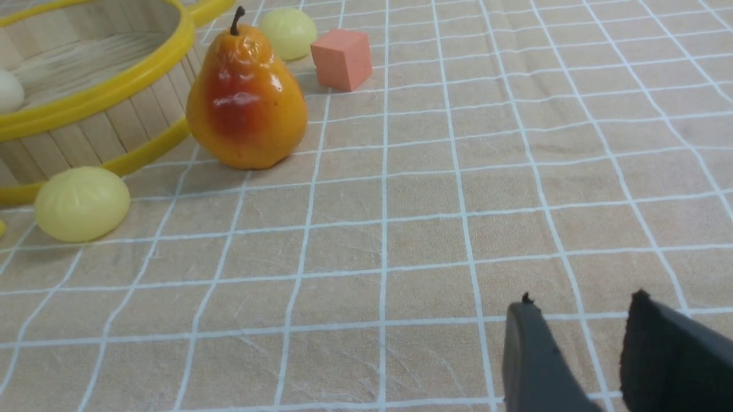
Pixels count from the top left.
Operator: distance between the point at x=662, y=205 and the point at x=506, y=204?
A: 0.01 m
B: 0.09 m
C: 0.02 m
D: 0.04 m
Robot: B: 0.09 m
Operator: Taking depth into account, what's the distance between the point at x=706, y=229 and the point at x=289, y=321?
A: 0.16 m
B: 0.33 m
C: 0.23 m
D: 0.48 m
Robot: C: 0.23 m
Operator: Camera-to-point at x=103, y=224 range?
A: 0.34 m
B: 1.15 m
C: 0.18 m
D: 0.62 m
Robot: A: 0.34 m
